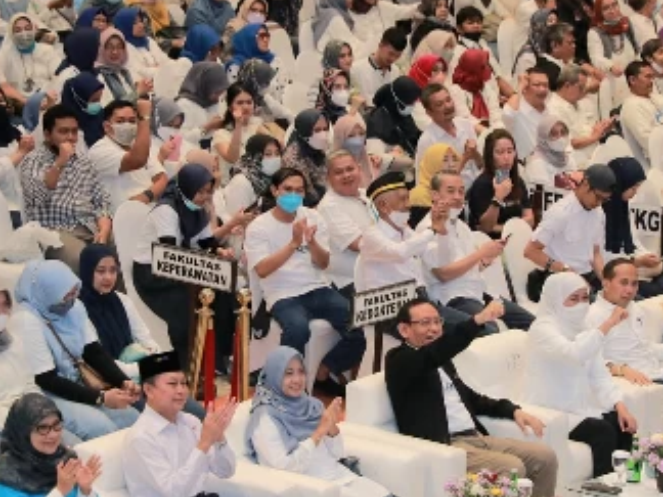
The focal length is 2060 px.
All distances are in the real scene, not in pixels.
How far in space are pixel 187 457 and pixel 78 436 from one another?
0.82 m

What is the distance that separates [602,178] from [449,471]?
2893 mm

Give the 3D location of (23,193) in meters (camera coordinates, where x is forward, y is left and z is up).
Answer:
(10.16, 1.50, 0.27)

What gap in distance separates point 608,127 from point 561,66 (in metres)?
0.72

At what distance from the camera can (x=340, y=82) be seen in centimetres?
1193

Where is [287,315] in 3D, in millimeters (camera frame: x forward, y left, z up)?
(9561, 204, -313)

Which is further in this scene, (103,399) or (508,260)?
(508,260)

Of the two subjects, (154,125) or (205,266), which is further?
(154,125)

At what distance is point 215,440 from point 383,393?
48.9 inches

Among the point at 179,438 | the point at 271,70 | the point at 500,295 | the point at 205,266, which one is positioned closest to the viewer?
the point at 179,438

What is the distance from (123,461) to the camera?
7341 mm

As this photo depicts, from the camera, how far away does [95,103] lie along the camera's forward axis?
11.0m

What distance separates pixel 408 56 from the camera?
46.8 ft

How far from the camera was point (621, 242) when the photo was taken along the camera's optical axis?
11.1 m

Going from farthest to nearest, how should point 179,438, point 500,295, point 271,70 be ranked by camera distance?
point 271,70 → point 500,295 → point 179,438

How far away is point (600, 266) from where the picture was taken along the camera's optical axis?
34.6 feet

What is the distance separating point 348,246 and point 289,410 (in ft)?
7.43

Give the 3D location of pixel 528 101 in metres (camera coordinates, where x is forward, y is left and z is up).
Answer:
(12.34, -1.19, 0.89)

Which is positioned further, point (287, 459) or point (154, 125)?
point (154, 125)

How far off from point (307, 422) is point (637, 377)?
2052 mm

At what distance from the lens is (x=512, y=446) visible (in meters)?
8.32

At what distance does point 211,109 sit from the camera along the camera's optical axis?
11996 millimetres

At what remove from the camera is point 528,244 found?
10.5m
